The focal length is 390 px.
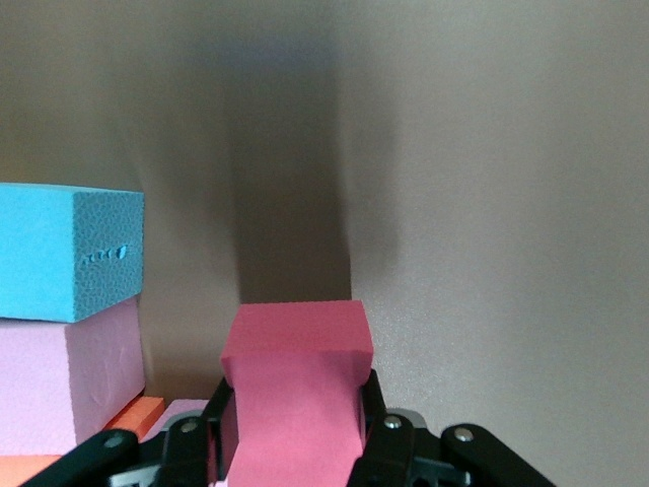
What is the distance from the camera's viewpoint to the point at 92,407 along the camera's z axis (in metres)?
0.187

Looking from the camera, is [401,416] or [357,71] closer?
[401,416]

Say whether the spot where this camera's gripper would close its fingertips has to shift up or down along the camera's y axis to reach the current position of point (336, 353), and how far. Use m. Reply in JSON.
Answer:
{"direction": "up", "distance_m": 0.022}

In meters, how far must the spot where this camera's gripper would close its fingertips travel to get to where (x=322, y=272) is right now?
0.075

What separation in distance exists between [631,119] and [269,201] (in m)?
0.202

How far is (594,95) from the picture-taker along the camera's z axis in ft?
0.688

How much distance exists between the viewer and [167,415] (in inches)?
8.62

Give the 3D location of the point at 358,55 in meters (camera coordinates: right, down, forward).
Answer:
(0.017, -0.103, 0.212)

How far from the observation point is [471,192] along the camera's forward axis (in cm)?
21.8

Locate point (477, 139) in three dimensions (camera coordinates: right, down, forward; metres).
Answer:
(0.083, -0.058, 0.214)

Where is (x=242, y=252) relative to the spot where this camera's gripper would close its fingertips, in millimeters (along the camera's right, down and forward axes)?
(-37, -56, 61)

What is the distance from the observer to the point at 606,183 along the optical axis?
0.215 meters

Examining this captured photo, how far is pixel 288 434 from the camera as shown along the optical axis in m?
0.143

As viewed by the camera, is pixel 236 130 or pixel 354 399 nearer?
pixel 354 399

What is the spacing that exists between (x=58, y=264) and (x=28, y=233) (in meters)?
0.017

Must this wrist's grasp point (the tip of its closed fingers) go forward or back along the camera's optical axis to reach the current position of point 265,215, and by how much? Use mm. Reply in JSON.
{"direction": "forward", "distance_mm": 59}

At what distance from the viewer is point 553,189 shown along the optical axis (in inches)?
8.51

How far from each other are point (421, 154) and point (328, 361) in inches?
5.14

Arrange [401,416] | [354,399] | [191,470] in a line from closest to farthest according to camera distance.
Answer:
[191,470]
[401,416]
[354,399]

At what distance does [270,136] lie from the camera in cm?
21.8

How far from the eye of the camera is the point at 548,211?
0.714ft

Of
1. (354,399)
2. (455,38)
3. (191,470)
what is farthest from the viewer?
(455,38)

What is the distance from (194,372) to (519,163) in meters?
0.222

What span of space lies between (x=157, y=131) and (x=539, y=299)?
23.8 centimetres

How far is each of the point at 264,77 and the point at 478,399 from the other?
222 millimetres

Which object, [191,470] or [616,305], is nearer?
[191,470]

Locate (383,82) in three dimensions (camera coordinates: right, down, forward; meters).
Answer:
(0.031, -0.089, 0.213)
